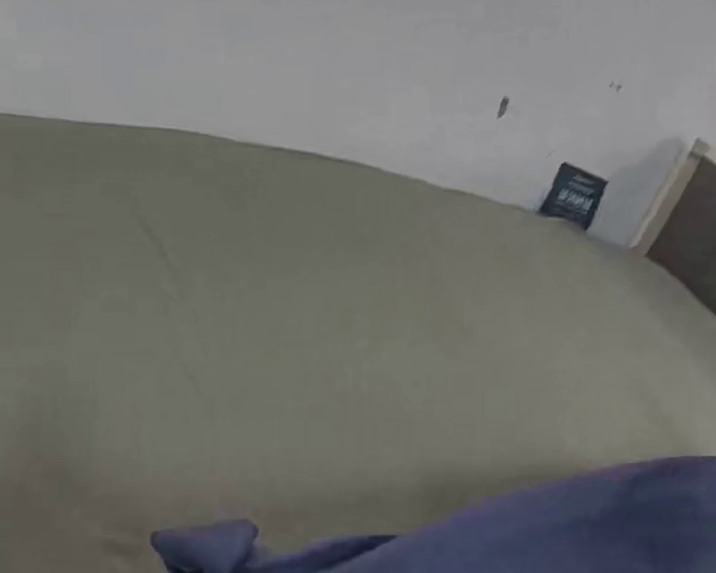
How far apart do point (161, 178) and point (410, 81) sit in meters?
0.54

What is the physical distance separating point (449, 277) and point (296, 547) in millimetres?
453

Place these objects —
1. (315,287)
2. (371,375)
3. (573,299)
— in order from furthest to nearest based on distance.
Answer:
(573,299) → (315,287) → (371,375)

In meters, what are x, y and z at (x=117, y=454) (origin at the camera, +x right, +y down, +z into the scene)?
(-0.148, 0.104, 0.291)

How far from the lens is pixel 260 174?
74.9 cm

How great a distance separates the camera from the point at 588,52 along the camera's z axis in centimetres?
102.8

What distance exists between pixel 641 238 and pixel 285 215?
1.12 m

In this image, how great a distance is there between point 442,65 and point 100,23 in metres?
0.61

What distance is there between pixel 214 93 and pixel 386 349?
0.59m

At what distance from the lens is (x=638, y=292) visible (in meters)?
0.99

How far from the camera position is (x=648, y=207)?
4.399 ft

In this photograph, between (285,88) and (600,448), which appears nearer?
(600,448)

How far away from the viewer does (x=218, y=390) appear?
371 millimetres

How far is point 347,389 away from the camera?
0.43 meters

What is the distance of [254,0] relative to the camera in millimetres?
780

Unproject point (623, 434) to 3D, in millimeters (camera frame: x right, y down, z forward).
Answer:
(314, 155, 553)

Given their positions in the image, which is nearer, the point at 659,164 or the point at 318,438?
the point at 318,438

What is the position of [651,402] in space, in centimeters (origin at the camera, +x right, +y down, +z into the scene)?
(40.7, 13.8, 64.6)

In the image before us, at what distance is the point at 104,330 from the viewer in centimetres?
37.4

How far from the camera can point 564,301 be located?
0.78m

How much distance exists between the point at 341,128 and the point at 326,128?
29 millimetres

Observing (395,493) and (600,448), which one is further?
(600,448)

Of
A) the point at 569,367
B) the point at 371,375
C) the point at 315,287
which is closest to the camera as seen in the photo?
the point at 371,375
